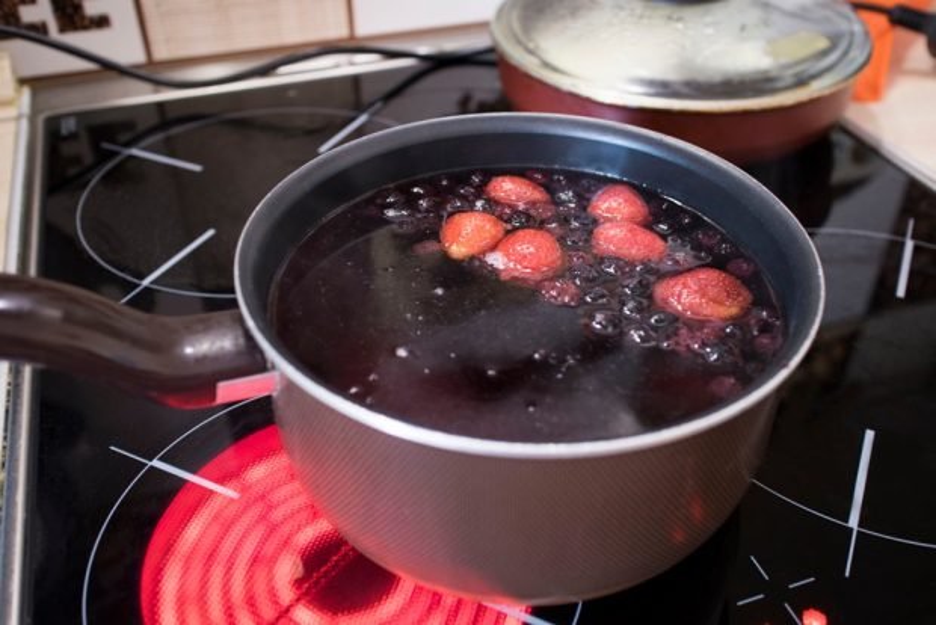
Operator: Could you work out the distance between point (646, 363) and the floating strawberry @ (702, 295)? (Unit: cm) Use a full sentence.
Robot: The estimated distance from the floating strawberry @ (702, 295) to point (646, 363) is 3.7 cm.
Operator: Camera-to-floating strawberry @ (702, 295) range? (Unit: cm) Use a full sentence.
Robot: Relative to the camera, the floating strawberry @ (702, 295) sits at a depth of 47.3 cm.
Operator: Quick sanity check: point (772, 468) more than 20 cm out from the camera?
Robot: Yes.
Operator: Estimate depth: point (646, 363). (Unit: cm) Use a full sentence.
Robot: The camera's distance to point (646, 363) comes out to 45.4 cm.
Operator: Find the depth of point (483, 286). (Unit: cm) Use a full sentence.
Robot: In this image, the depth of point (483, 286) is roughly 48.9 cm.
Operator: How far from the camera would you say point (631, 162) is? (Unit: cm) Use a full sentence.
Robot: From where the picture was taken, point (631, 162) is about 52.1 cm away.
